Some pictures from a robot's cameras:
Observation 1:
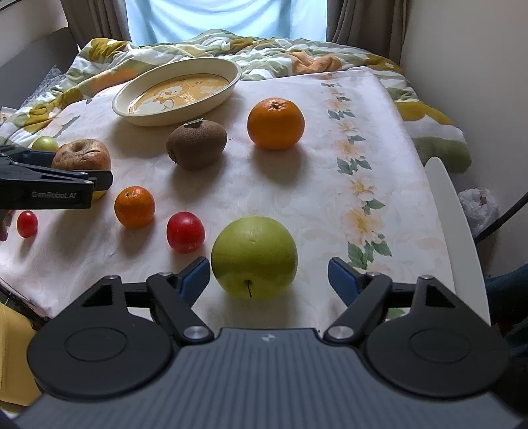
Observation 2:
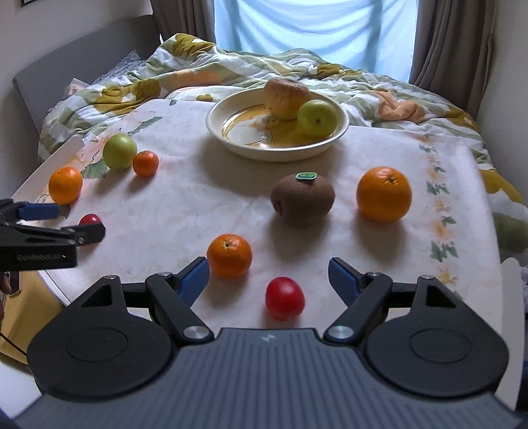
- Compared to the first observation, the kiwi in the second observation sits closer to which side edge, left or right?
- Right.
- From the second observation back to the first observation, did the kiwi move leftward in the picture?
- Yes.
